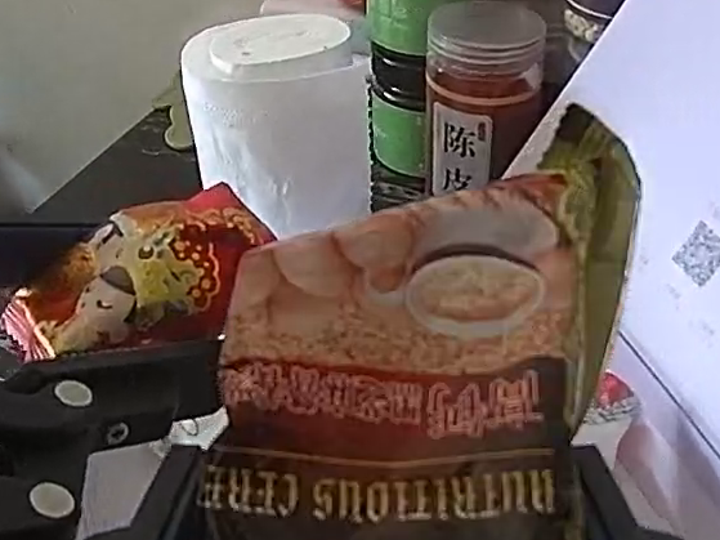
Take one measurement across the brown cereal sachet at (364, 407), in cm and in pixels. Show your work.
Physical size ≈ 4.5 cm
Endpoints: (223, 397), (579, 423)
Size in pixels = √((579 - 223)² + (423 - 397)²) = 357 px
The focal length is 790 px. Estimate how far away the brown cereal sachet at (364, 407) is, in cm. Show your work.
Distance = focal length × physical size / size in pixels = 790 × 4.5 / 357 = 10.0 cm
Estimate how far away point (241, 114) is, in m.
0.32
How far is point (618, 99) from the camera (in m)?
0.32
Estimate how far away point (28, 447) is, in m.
0.12
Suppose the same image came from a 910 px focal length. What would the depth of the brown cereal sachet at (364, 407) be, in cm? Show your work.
Distance = focal length × physical size / size in pixels = 910 × 4.5 / 357 = 11.5 cm
